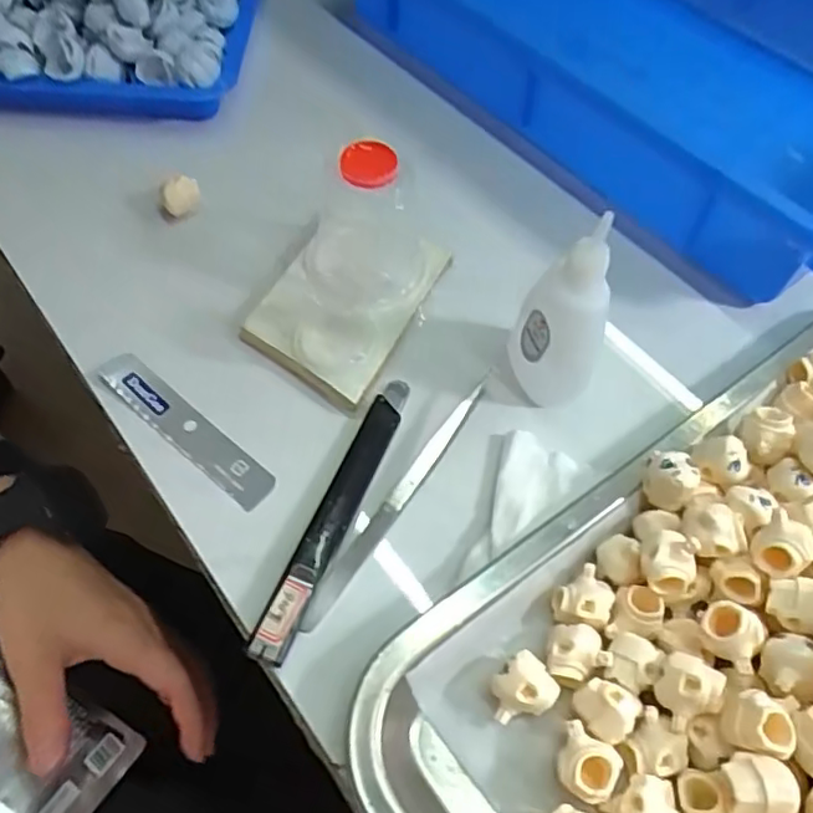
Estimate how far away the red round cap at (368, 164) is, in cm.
29.7
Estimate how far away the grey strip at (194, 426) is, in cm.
30.3
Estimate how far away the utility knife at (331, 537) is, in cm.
28.2
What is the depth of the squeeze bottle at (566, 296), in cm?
29.3
